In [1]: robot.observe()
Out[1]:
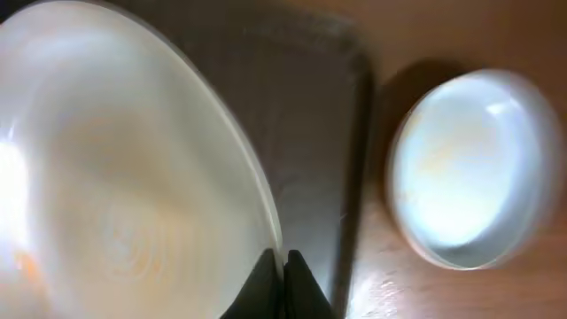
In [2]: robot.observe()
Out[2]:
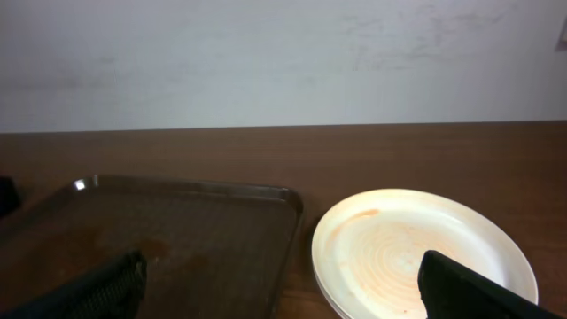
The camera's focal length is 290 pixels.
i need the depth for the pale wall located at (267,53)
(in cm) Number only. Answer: 56.4
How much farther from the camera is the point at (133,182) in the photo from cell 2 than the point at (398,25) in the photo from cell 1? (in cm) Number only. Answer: 20.6
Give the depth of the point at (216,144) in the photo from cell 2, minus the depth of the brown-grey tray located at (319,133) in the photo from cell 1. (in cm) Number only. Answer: 33.5
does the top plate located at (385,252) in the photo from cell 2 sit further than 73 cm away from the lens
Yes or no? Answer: no
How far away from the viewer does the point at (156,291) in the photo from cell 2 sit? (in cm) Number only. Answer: 28.8
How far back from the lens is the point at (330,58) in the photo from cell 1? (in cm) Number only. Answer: 25.0
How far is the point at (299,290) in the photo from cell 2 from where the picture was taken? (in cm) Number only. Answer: 27.5
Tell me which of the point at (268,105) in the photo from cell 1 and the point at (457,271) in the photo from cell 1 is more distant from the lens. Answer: point at (457,271) in the photo from cell 1
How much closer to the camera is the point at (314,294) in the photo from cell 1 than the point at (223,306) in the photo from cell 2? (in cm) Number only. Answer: 20.3
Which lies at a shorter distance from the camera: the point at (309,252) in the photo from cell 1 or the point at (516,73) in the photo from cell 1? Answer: point at (309,252) in the photo from cell 1
